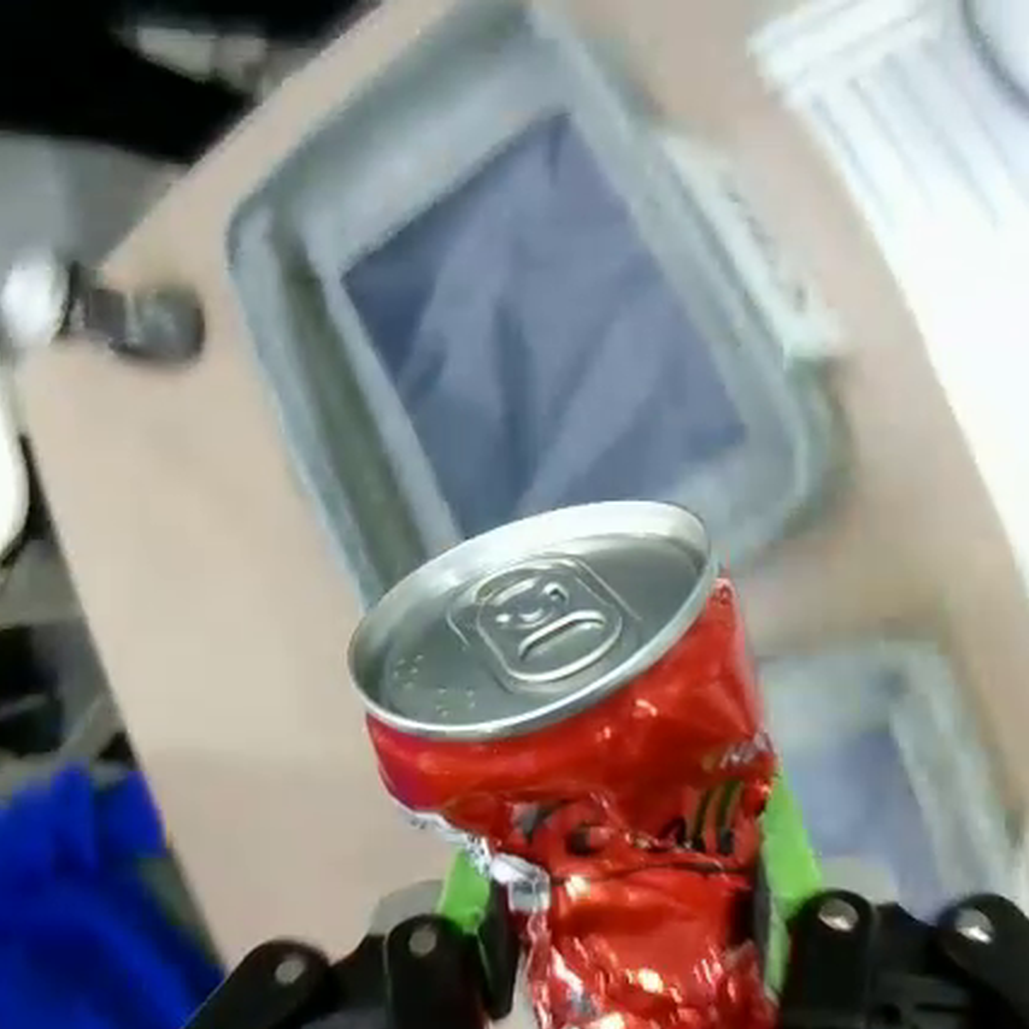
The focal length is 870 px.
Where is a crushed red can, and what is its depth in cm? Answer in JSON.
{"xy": [557, 685], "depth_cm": 10.9}
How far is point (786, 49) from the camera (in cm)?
46.5
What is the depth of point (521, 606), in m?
0.121
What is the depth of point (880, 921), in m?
0.093
